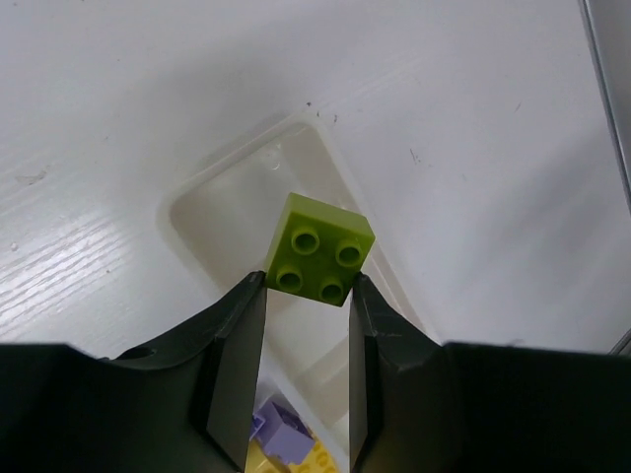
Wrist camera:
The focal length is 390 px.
The narrow white tray @ (203,212) sits 237 mm from the camera.
The depth of the lime green four-stud brick @ (320,249) is 140 mm.
Comparing pixel (308,270) with pixel (136,235), the nearer to the camera is pixel (308,270).
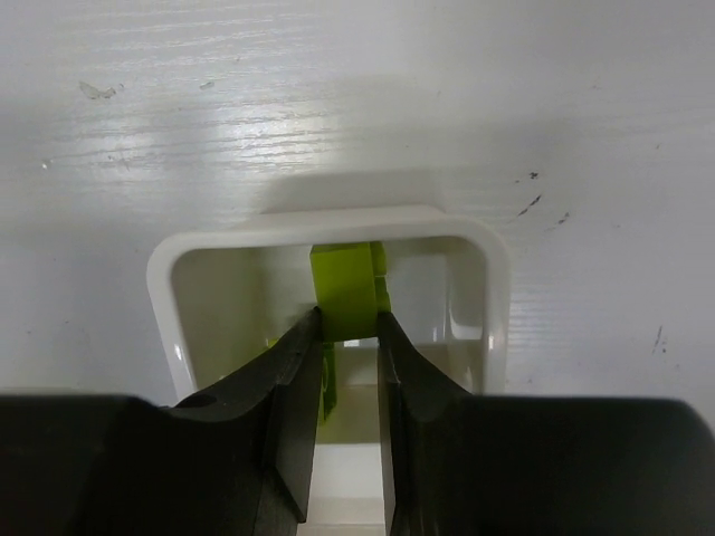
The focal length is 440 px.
Pixel (177,270) sits 121 mm from the camera.
The depth of the narrow tray @ (483,293) is 119 mm.
Comparing pixel (133,101) with pixel (511,347), the nearer to the camera is pixel (133,101).
